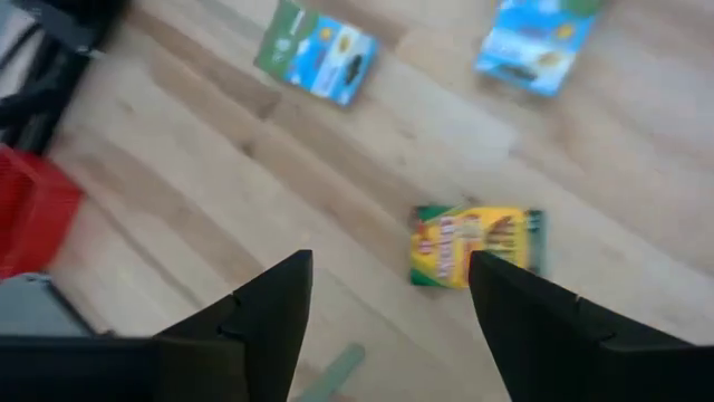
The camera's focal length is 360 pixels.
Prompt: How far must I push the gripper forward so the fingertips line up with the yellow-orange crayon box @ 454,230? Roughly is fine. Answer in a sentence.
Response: Only counting the approach direction, the yellow-orange crayon box @ 454,230 is forward of the fingertip plane by 8 inches.

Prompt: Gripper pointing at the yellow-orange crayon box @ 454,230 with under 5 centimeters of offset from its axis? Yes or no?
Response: No

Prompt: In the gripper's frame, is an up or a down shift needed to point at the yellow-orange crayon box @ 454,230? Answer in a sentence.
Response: In gripper coordinates, the vertical direction toward the yellow-orange crayon box @ 454,230 is down.

